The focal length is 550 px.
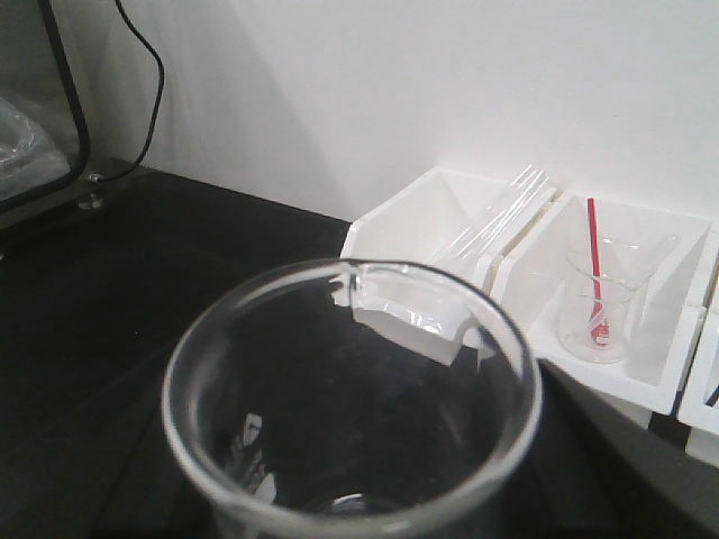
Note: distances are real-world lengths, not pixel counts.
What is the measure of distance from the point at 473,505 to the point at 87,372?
0.586 metres

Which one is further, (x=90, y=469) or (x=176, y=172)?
(x=176, y=172)

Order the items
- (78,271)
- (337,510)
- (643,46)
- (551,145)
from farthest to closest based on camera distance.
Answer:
(78,271) → (551,145) → (643,46) → (337,510)

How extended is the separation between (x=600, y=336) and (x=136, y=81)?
85.5 centimetres

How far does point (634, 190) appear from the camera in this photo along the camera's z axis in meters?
0.590

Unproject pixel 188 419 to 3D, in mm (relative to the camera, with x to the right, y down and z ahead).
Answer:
(-27, 27, 89)

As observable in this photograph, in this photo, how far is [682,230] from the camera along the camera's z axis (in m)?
0.572

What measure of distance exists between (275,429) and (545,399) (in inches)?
2.11

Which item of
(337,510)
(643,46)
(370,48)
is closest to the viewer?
(337,510)

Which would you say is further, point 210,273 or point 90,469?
point 210,273

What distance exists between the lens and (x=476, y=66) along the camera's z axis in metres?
0.627

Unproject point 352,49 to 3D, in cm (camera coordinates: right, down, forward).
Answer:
(-0.8, -25.8, 71.1)

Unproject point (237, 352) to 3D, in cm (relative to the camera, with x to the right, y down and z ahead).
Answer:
(-2.3, 1.9, 10.5)

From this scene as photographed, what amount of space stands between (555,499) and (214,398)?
0.189 ft

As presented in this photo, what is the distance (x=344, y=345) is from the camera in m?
0.119

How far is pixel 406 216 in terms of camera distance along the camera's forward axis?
2.125ft

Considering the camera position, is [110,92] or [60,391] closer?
[60,391]

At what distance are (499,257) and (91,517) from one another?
0.475 metres

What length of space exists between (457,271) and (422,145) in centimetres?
17.4

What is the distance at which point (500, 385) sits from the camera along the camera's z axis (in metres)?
0.100

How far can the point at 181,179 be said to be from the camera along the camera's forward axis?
102.7cm

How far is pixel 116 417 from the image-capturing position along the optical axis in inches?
20.44

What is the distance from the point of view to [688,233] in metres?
0.569
